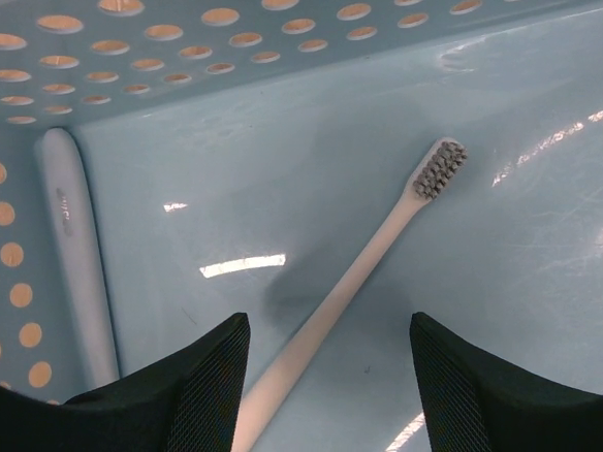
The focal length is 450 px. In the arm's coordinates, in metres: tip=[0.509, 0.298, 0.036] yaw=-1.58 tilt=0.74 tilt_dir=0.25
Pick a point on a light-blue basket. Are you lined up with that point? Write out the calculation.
Light-blue basket: at (251, 117)
Going straight down, the gripper lands at: (338, 310)
Offset right in the image ~ -0.031 m
Offset up in the image ~ 0.069 m
Image right, in the arm's axes = (cos(yaw), sin(yaw)) = (cos(-1.58), sin(-1.58)) = (-0.009, -1.000)
Image up, in the arm's axes = (-sin(yaw), cos(yaw)) = (1.000, -0.009)
Move = offset right * image right + offset up * image up = -0.031 * (-0.009, -1.000) + 0.069 * (1.000, -0.009) = (0.069, 0.030) m
Goal = tip + move = (0.509, 0.298) + (0.069, 0.030) = (0.578, 0.328) m
Length of the move = sqrt(0.069**2 + 0.030**2) = 0.075 m
Lined up (within 0.02 m)? 0.075 >= 0.02, so no
